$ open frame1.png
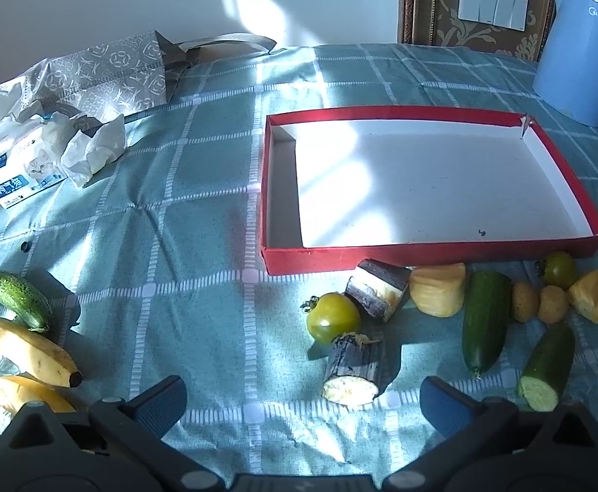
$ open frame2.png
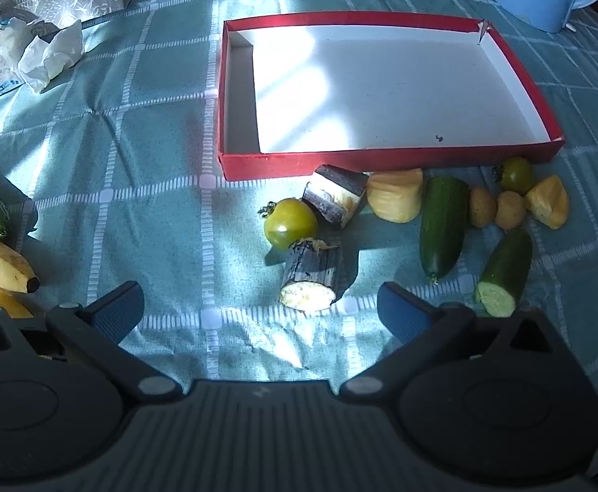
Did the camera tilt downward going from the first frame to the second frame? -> yes
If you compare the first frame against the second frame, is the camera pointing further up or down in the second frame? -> down
